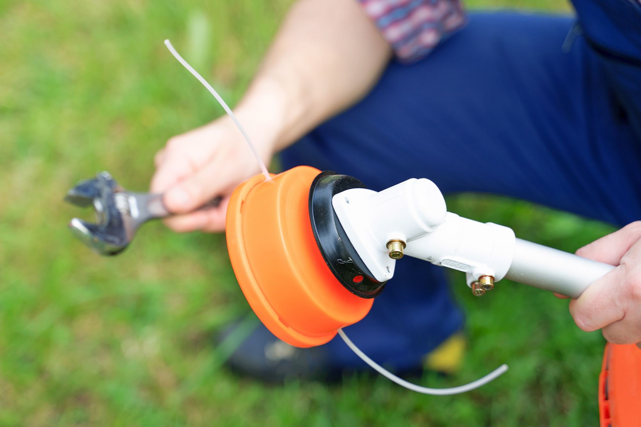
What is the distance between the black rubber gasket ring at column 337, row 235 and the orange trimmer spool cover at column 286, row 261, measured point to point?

3.4 cm

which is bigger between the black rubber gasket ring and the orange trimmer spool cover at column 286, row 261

the orange trimmer spool cover

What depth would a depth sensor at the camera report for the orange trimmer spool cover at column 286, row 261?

40.3 cm

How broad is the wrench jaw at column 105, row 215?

4.8 cm

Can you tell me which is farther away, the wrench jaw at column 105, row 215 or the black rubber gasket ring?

the wrench jaw

